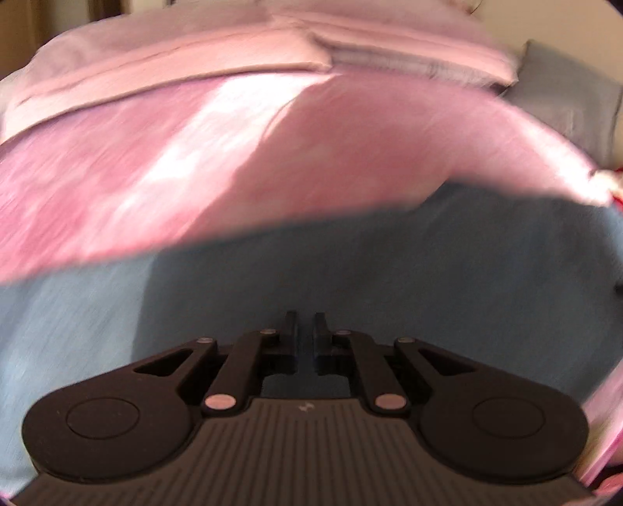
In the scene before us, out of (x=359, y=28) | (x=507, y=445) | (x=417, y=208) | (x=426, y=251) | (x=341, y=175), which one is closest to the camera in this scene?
(x=507, y=445)

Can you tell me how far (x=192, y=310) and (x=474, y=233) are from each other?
0.769 ft

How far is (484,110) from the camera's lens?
0.57 meters

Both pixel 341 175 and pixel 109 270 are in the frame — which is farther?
pixel 341 175

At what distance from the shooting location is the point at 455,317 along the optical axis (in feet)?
0.58

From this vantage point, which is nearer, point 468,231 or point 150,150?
point 468,231

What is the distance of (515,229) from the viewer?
238mm

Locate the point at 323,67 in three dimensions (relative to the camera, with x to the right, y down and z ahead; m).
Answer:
(0.037, -0.384, 0.525)

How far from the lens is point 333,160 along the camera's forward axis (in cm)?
31.7

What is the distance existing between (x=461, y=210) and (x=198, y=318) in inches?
9.36

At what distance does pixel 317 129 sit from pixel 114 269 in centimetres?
30.4

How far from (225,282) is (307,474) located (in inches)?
6.28

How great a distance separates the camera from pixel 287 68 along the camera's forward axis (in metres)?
0.52

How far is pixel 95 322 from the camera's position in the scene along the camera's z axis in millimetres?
155

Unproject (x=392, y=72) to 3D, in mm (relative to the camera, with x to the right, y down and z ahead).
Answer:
(235, -480, 656)

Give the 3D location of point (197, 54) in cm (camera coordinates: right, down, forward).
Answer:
(-20.9, -37.7, 43.7)

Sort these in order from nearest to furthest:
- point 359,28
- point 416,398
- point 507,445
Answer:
point 507,445 → point 416,398 → point 359,28

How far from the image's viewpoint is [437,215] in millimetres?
235

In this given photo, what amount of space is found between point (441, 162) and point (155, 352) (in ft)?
1.25

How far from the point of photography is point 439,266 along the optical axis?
0.661 ft

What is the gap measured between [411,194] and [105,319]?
0.30 m

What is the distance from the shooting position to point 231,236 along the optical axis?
0.22 m

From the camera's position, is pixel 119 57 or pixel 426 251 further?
pixel 119 57
